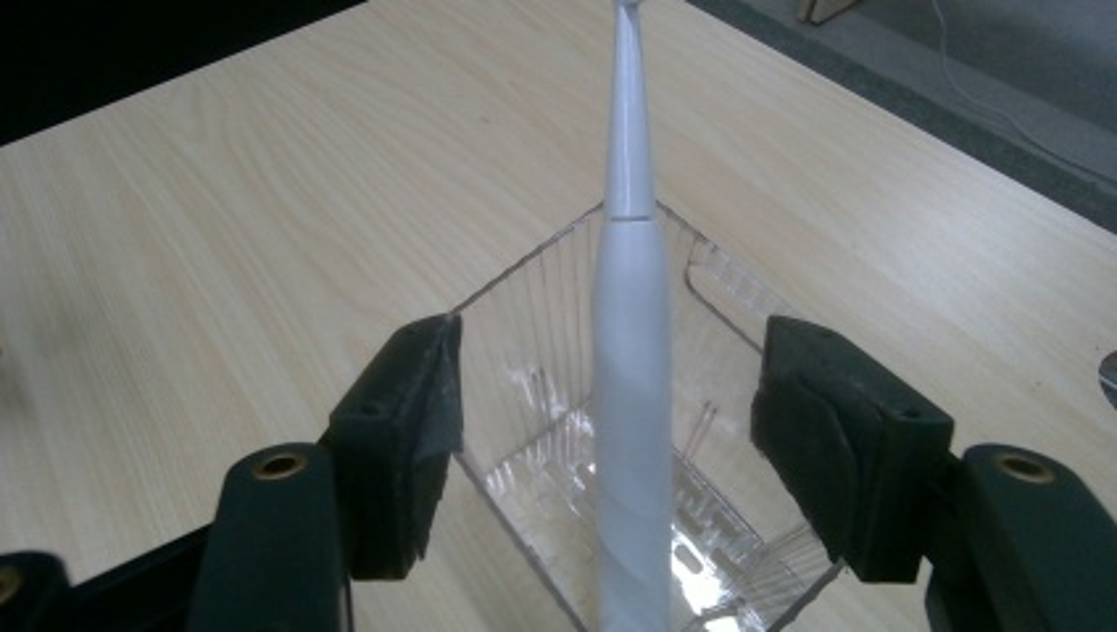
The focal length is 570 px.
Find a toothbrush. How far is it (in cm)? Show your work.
Pixel: (630, 283)
Endpoints: (594, 316), (670, 316)
Apparent size = 670 - 594 = 76 px
Physical size ≈ 2.2 cm
Distance = focal length * physical size / apparent size = 570 * 2.2 / 76 = 16.5 cm
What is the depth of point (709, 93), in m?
0.38
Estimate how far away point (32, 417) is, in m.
0.27
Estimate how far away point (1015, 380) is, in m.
0.26
